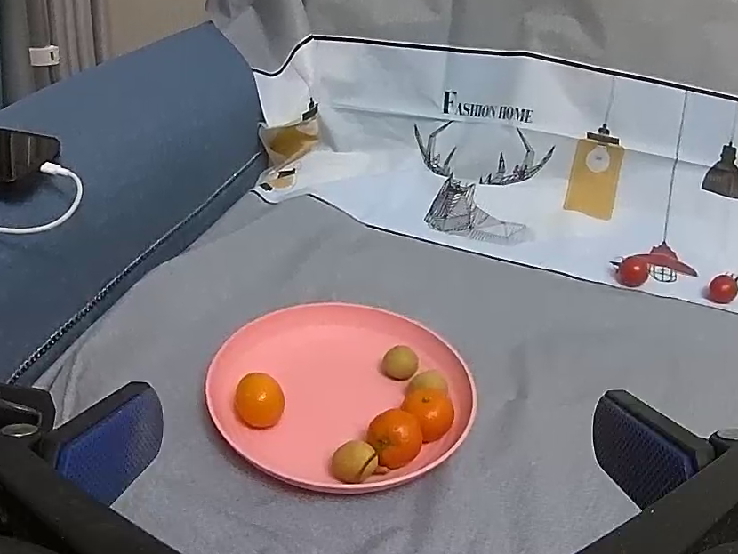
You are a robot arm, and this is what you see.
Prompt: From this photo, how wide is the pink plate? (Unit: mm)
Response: 199

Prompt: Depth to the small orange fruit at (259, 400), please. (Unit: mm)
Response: 455

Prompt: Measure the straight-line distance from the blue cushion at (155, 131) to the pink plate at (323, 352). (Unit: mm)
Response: 271

